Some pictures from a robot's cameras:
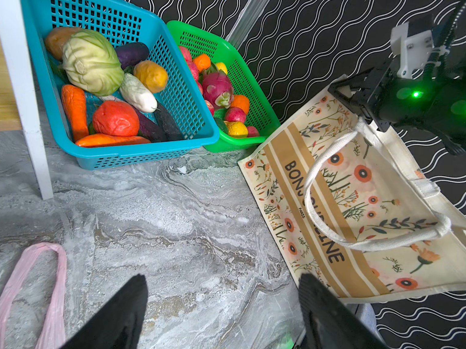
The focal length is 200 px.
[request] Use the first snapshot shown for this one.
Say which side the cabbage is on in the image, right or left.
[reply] Left
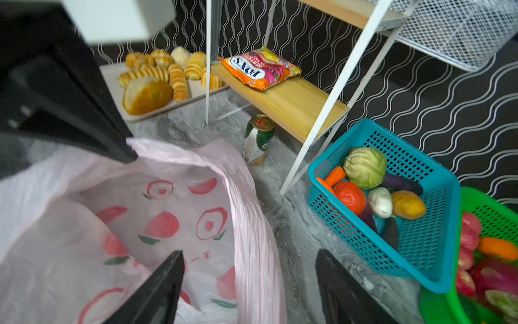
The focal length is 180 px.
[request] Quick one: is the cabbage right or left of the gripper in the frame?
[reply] Right
